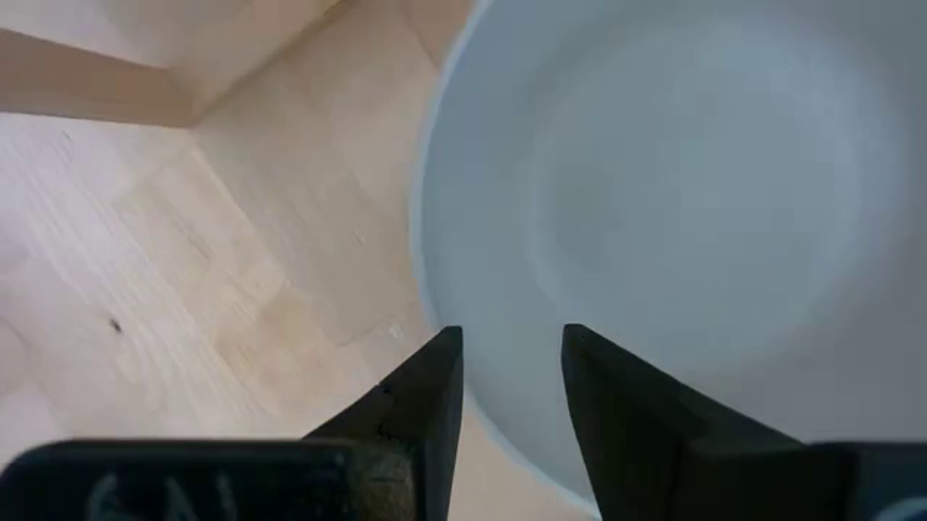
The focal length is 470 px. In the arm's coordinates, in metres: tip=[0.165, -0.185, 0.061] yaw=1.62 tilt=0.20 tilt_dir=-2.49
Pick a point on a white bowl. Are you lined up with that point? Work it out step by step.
White bowl: pixel (668, 196)
Going straight down, the gripper lands at: (513, 287)
Offset right in the image ~ 0.055 m
Offset up in the image ~ 0.031 m
Image right, in the arm's axes = (cos(yaw), sin(yaw)) = (cos(1.62), sin(1.62)) = (-0.049, 0.999)
Image up, in the arm's axes = (-sin(yaw), cos(yaw)) = (-0.999, -0.049)
Move = offset right * image right + offset up * image up = 0.055 * (-0.049, 0.999) + 0.031 * (-0.999, -0.049) = (-0.034, 0.053) m
Target = tip + move = (0.165, -0.185) + (-0.034, 0.053) = (0.131, -0.132) m
Distance to move = sqrt((-0.034)**2 + 0.053**2) = 0.063 m
Lined up (within 0.02 m)? 0.063 >= 0.02, so no
